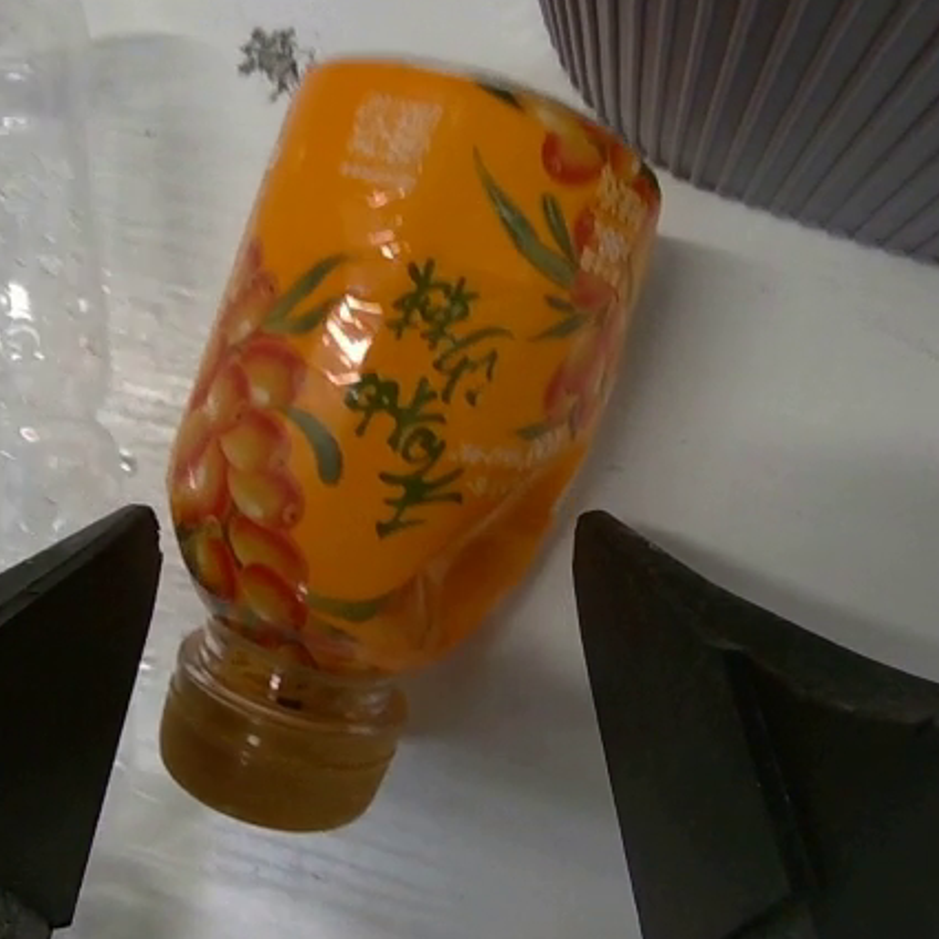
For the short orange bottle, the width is 2.4 inches.
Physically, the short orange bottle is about 4.5 inches in length.
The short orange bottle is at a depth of 4.6 inches.
